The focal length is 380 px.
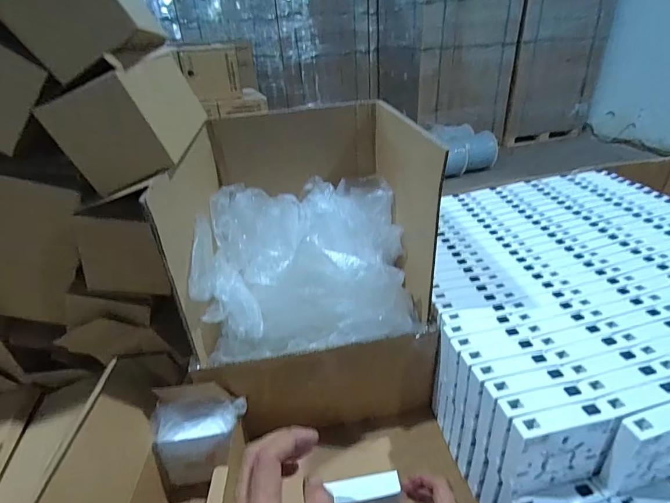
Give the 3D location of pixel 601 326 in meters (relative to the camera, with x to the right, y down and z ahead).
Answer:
(0.303, 0.085, 0.427)

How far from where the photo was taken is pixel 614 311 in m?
0.45

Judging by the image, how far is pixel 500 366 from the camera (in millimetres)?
387

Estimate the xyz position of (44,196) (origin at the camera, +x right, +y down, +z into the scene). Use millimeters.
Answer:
(-305, -58, 395)

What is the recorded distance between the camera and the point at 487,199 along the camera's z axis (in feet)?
2.39

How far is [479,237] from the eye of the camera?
61.9 cm

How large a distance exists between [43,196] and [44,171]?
0.096 feet

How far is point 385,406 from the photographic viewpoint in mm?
524

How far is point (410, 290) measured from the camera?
53.5cm

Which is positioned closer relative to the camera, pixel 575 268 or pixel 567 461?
pixel 567 461

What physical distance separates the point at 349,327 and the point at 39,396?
397mm

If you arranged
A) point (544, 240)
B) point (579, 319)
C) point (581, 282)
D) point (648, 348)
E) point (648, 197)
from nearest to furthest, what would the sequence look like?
point (648, 348), point (579, 319), point (581, 282), point (544, 240), point (648, 197)

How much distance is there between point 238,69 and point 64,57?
7.941ft

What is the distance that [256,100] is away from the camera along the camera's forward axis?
2574mm

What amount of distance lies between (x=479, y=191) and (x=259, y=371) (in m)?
0.56

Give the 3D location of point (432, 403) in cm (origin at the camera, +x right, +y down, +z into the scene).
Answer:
(13.7, 21.3, 52.8)

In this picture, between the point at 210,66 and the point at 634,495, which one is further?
the point at 210,66

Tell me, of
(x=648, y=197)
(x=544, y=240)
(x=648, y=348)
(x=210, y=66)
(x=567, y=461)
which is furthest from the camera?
(x=210, y=66)

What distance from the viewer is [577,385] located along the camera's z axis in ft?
1.18

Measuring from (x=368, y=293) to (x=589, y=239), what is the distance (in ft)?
1.26

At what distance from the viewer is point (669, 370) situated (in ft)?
1.21

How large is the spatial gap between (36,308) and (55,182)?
6.37 inches

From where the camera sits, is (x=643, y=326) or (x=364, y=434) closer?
(x=643, y=326)
